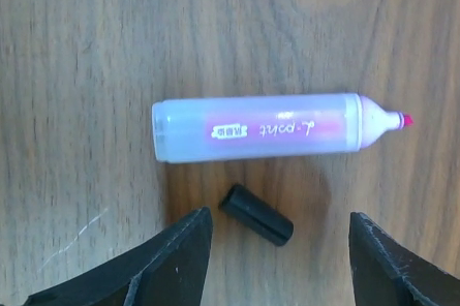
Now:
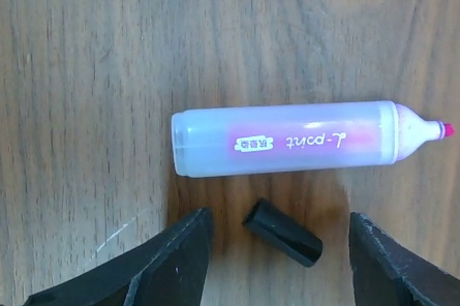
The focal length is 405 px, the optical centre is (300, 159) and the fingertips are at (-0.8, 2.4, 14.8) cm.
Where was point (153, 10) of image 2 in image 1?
[134, 5]
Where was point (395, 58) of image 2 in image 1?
[359, 54]
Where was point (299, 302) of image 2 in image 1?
[271, 279]
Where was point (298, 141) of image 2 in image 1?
[270, 129]
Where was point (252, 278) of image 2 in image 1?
[228, 257]
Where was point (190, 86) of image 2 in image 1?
[169, 77]
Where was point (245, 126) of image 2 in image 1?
[221, 115]
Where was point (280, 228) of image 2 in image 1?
[254, 210]
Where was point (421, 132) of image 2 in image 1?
[382, 122]
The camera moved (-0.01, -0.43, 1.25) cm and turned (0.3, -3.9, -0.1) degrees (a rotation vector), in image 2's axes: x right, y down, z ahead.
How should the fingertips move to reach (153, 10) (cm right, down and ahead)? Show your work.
Match in image 1: (134, 5)
Lens distortion: small, but the parallax is too slight for a reliable depth
Depth: about 13.8 cm
Right of the camera = (x - centre x) * depth / focal length = (153 - 300) * 13.8 / 405 = -5.0 cm
Down from the camera = (y - centre y) * depth / focal length = (10 - 159) * 13.8 / 405 = -5.1 cm
From the fingertips = (right, down, depth) - fingertips = (-5.0, -5.1, 13.8) - (-0.8, 2.4, 14.8) = (-4.2, -7.5, -1.0) cm
Would closing now pinch that exact spot? no
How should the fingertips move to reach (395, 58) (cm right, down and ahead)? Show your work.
Match in image 1: (359, 54)
Lens distortion: small
Without the rotation = (359, 54) rotated by (-0.3, 3.9, 0.1) degrees = (388, 55)
Parallax in x = 388 - 395 = -7 px, too small to triangulate
Depth: about 15.4 cm
Right of the camera = (x - centre x) * depth / focal length = (395 - 300) * 15.4 / 405 = 3.6 cm
Down from the camera = (y - centre y) * depth / focal length = (58 - 159) * 15.4 / 405 = -3.8 cm
From the fingertips = (right, down, depth) - fingertips = (3.6, -3.8, 15.4) - (-0.8, 2.4, 14.8) = (4.4, -6.2, 0.6) cm
Would closing now pinch that exact spot? no
